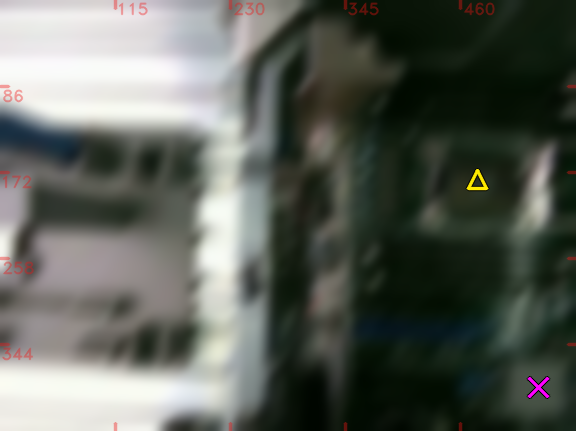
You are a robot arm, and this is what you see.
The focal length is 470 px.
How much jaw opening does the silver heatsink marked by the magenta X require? 4.5 centimetres
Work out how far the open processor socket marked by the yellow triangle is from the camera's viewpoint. 36.7 centimetres
